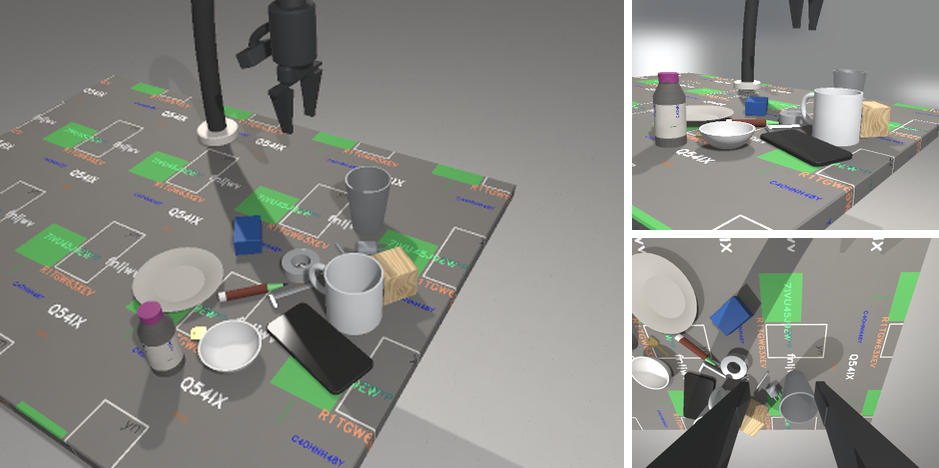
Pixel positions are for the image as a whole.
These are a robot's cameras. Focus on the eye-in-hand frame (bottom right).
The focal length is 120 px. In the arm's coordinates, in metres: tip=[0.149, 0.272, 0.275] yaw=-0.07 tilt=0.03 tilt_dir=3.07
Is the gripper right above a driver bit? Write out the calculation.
Driver bit: pixel (762, 380)
Where the gripper would land: (784, 337)
Error right in the image ≈ -0.057 m
Error up in the image ≈ -0.112 m
Image right, in the arm's axes = (cos(yaw), sin(yaw)) = (cos(-0.07), sin(-0.07)) = (0.998, -0.070)
Image up, in the arm's axes = (-sin(yaw), cos(yaw)) = (0.070, 0.998)
Move = error right * image right + error up * image up = -0.057 * (0.998, -0.070) + (-0.112) * (0.070, 0.998) = (-0.065, -0.108) m
Goal = tip + move = (0.149, 0.272) + (-0.065, -0.108) = (0.084, 0.164) m
Distance to move = sqrt((-0.065)^2 + (-0.108)^2) = 0.126 m
Lined up (within 0.02 m)? 0.126 >= 0.02, so no
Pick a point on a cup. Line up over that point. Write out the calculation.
Cup: pixel (797, 402)
Where the gripper would land: (784, 337)
Error right in the image ≈ 0.032 m
Error up in the image ≈ -0.139 m
Image right, in the arm's axes = (cos(yaw), sin(yaw)) = (cos(-0.07), sin(-0.07)) = (0.998, -0.070)
Image up, in the arm's axes = (-sin(yaw), cos(yaw)) = (0.070, 0.998)
Move = error right * image right + error up * image up = 0.032 * (0.998, -0.070) + (-0.139) * (0.070, 0.998) = (0.022, -0.141) m
Goal = tip + move = (0.149, 0.272) + (0.022, -0.141) = (0.171, 0.131) m
Distance to move = sqrt(0.022^2 + (-0.141)^2) = 0.143 m
Lined up already (within 0.02 m)? 0.143 >= 0.02, so no
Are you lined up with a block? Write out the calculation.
Block: pixel (732, 315)
Where the gripper would land: (784, 337)
Error right in the image ≈ -0.102 m
Error up in the image ≈ 0.050 m
Image right, in the arm's axes = (cos(yaw), sin(yaw)) = (cos(-0.07), sin(-0.07)) = (0.998, -0.070)
Image up, in the arm's axes = (-sin(yaw), cos(yaw)) = (0.070, 0.998)
Move = error right * image right + error up * image up = -0.102 * (0.998, -0.070) + 0.050 * (0.070, 0.998) = (-0.098, 0.057) m
Goal = tip + move = (0.149, 0.272) + (-0.098, 0.057) = (0.051, 0.329) m
Distance to move = sqrt((-0.098)^2 + 0.057^2) = 0.113 m
Lined up (within 0.02 m)? 0.113 >= 0.02, so no
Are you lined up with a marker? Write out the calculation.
Marker: pixel (694, 349)
Where the gripper would land: (784, 337)
Error right in the image ≈ -0.206 m
Error up in the image ≈ -0.025 m
Image right, in the arm's axes = (cos(yaw), sin(yaw)) = (cos(-0.07), sin(-0.07)) = (0.998, -0.070)
Image up, in the arm's axes = (-sin(yaw), cos(yaw)) = (0.070, 0.998)
Move = error right * image right + error up * image up = -0.206 * (0.998, -0.070) + (-0.025) * (0.070, 0.998) = (-0.207, -0.011) m
Goal = tip + move = (0.149, 0.272) + (-0.207, -0.011) = (-0.058, 0.261) m
Distance to move = sqrt((-0.207)^2 + (-0.011)^2) = 0.207 m
Lined up (within 0.02 m)? 0.207 >= 0.02, so no
